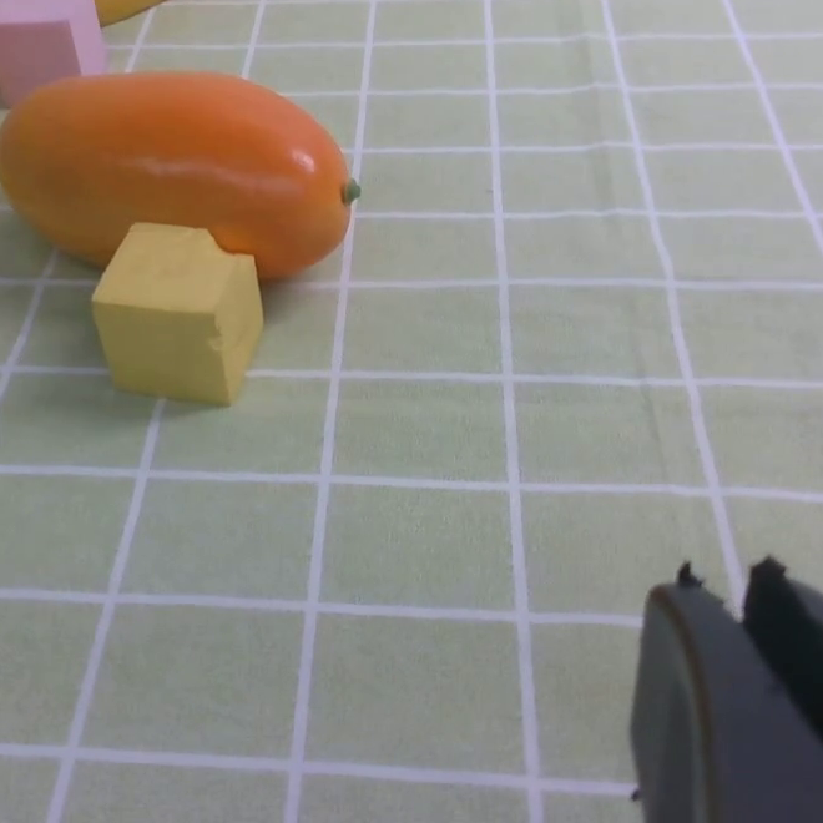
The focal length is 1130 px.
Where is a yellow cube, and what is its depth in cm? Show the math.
Position in the image: (180, 316)
Edges: (163, 397), (192, 229)
Size in pixels = √((192 − 163)² + (397 − 229)²) = 170 px
Physical size ≈ 4.8 cm
Depth = focal length × physical size / size in pixels = 1130 × 4.8 / 170 = 31.9 cm
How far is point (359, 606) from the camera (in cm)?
27.0
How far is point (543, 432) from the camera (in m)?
0.304
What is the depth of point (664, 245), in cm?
35.6
